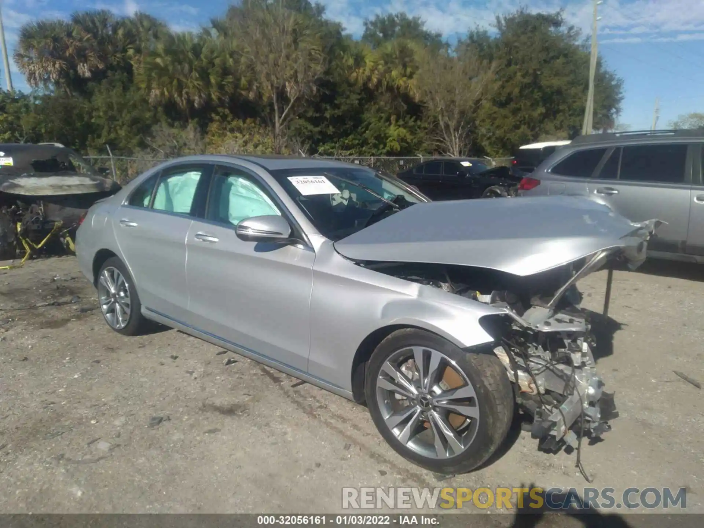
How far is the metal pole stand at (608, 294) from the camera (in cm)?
416.8
